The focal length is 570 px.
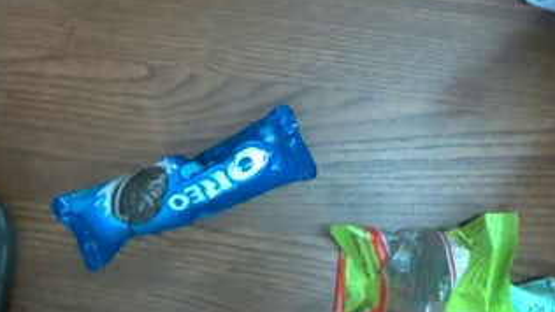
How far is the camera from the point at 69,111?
1.543 ft

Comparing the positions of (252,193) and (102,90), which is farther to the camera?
(102,90)

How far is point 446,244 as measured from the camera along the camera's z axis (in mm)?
411

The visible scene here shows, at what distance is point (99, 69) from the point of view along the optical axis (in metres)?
0.474

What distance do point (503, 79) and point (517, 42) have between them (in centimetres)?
3.5

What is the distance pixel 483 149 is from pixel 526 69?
79 millimetres

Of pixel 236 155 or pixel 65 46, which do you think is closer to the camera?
pixel 236 155

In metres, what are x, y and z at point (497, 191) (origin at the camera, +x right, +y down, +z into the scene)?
(0.177, 0.028, 0.458)

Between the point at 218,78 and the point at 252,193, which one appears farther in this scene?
the point at 218,78

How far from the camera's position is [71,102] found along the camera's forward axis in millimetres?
471

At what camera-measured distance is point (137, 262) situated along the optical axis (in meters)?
0.457

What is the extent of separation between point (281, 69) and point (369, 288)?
0.186m

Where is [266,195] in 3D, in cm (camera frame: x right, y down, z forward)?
(-0.9, 3.0, 46.1)

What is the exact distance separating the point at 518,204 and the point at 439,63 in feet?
0.425

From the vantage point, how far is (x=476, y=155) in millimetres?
461

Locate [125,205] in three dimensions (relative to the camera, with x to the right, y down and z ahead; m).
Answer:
(-0.111, 0.036, 0.425)

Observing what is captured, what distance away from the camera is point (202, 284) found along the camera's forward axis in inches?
17.91

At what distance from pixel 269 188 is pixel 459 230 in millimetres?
146

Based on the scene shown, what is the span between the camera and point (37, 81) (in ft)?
1.553

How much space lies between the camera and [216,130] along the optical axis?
0.467 meters
